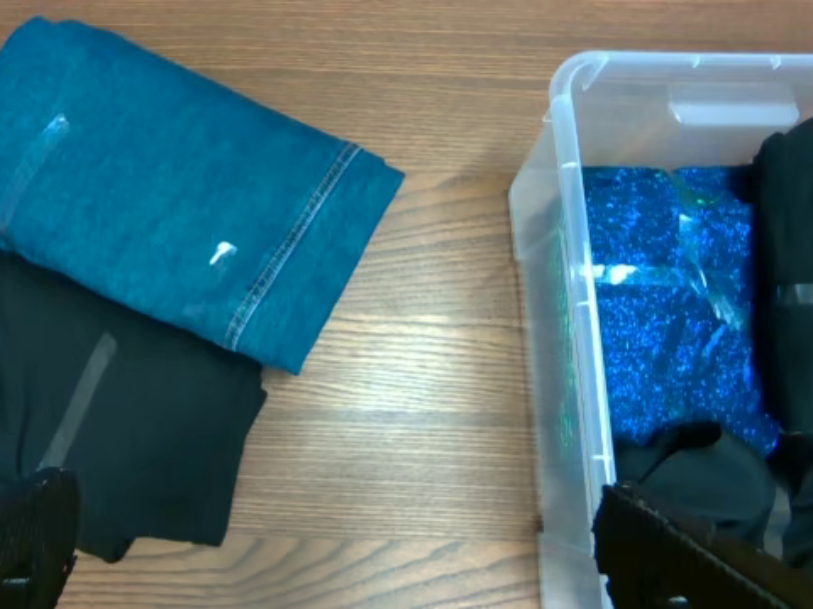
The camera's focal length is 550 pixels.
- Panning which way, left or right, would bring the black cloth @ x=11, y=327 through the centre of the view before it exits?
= left
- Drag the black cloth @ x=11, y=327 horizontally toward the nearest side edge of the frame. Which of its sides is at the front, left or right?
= left
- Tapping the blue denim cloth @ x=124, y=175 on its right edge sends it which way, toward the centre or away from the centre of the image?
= away from the centre
